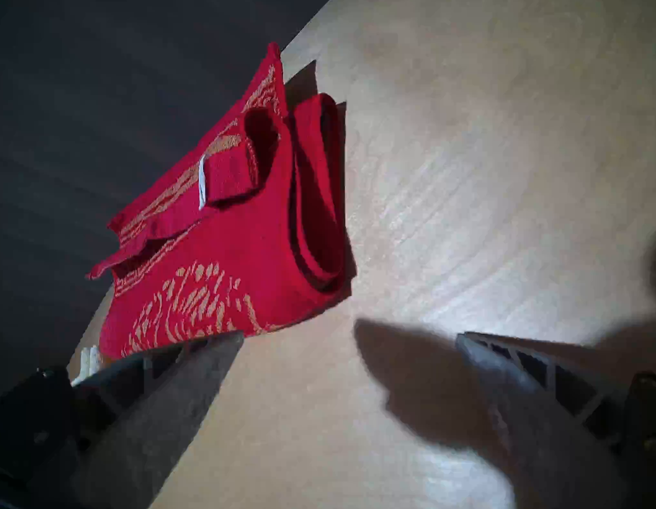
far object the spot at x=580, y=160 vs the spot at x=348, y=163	the spot at x=348, y=163
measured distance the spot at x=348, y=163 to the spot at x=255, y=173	59 mm
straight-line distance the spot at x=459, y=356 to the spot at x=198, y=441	210 mm
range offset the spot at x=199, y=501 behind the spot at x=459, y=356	91 mm
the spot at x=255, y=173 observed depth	197 mm
